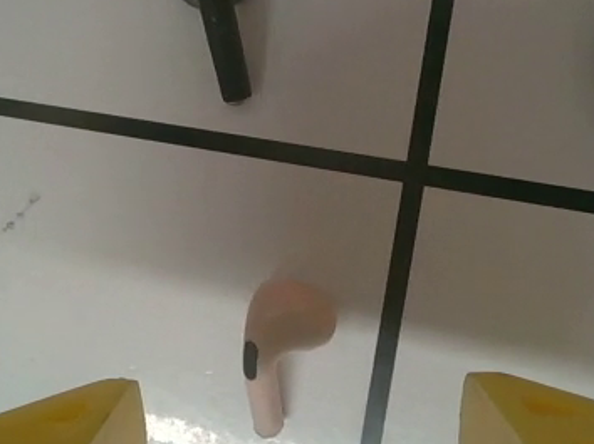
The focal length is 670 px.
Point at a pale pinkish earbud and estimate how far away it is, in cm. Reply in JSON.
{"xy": [281, 345], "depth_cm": 12.3}
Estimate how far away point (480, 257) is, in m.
0.123
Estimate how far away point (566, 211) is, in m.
0.119
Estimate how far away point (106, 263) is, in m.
0.141
